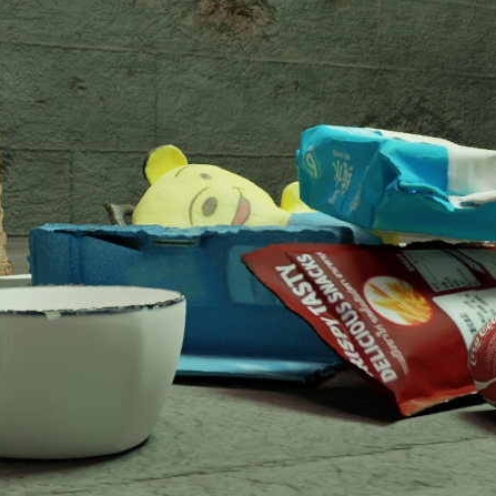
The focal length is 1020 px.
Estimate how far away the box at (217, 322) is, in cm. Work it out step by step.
Opposite edges: (29, 235), (353, 240)
True size ≈ 20.7 cm
Size in the image = √((353 − 29)² + (240 − 235)²) = 324 px
Depth = focal length × true size / size in the image = 1020 × 20.7 / 324 = 65.2 cm
